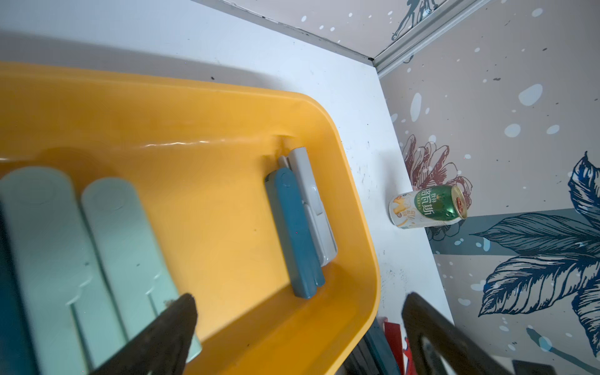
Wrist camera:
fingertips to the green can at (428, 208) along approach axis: 24.1 centimeters
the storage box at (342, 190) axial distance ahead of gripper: 17.0 centimeters
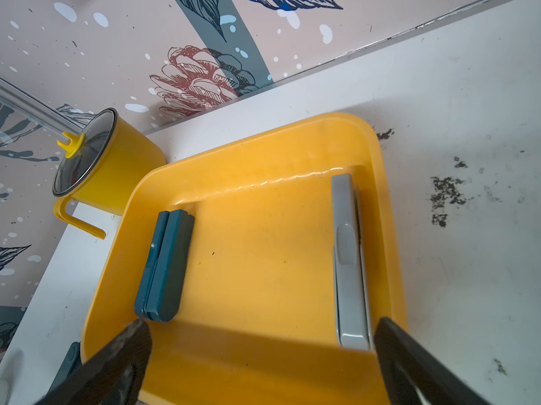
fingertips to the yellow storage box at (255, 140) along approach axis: 20.5 centimeters
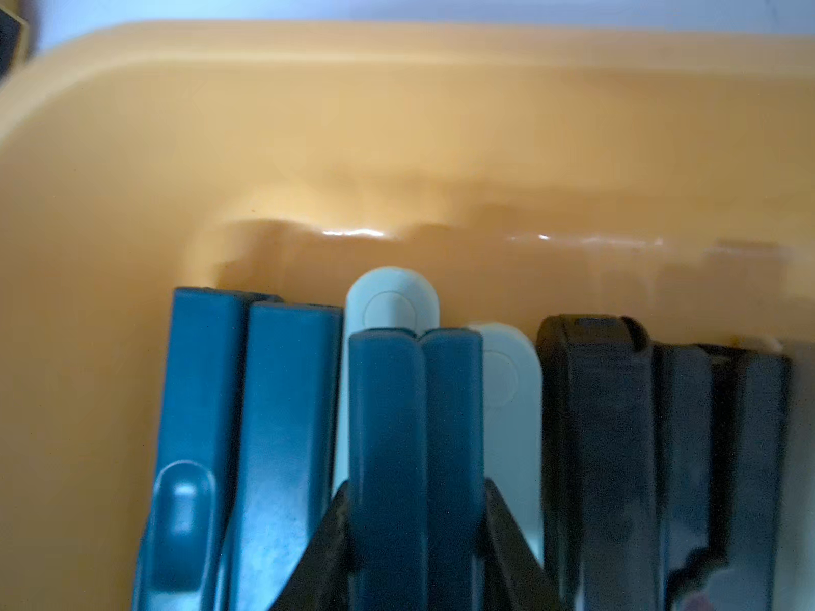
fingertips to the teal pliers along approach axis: 1.2 centimeters
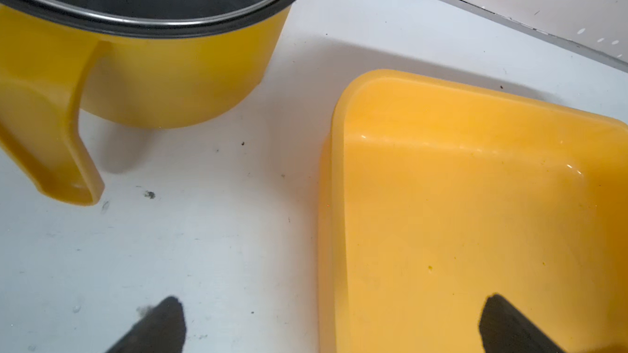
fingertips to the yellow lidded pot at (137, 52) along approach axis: 6.1 centimeters
